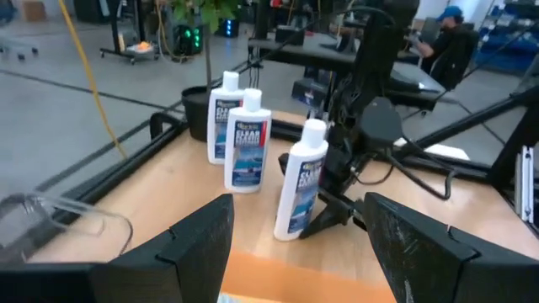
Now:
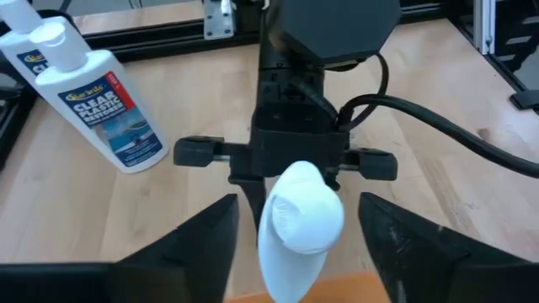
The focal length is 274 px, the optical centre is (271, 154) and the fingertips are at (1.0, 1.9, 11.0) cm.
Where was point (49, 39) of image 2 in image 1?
[253, 95]
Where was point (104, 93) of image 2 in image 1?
[256, 130]
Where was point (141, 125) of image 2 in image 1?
[258, 161]
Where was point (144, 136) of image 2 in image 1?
[255, 169]
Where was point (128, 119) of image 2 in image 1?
[255, 153]
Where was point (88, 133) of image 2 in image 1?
[230, 151]
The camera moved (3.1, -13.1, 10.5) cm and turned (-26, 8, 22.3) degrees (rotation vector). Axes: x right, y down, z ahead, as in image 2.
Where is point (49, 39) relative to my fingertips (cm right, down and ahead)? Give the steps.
In image 1: (253, 95)
Lens distortion: small
With the camera's turn undone = (253, 95) rotated by (26, -8, -22.3) degrees = (150, -37)
Disparity in x = 150 - 49 = 101 px
Pixels from centre = 150 - 271 = -121 px
Depth = (focal length * move right - pixels from centre * move ahead) / disparity = (274 * 3.1 - (-121) * 10.5) / 101 = (849.4 - (-1270.5)) / 101 = 2119.9 / 101 = 21.0 cm
Right of the camera ≈ -17.3 cm
Down from the camera ≈ -8.9 cm
From the fingertips = (right, down, depth) - fingertips = (-17.3, -8.9, 21.0) - (1.0, 1.9, 11.0) = (-18.3, -10.8, 10.0) cm
If I closed now, would that point be between the fingertips? no
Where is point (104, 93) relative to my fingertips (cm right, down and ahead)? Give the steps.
In image 1: (256, 130)
Lens distortion: small
With the camera's turn undone = (256, 130) rotated by (26, -8, -22.3) degrees = (175, 9)
Disparity in y = 9 - 93 = -84 px
Pixels from centre = 9 - 154 = -145 px
Depth = (focal length * move down - pixels from centre * move ahead) / disparity = (274 * (-13.1) - (-145) * 10.5) / (-84) = (-3589.4 - (-1522.5)) / (-84) = -2066.9 / (-84) = 24.6 cm
Right of the camera ≈ -15.2 cm
Down from the camera ≈ -5.6 cm
From the fingertips = (right, down, depth) - fingertips = (-15.2, -5.6, 24.6) - (1.0, 1.9, 11.0) = (-16.2, -7.5, 13.6) cm
If I closed now, would that point be between the fingertips? no
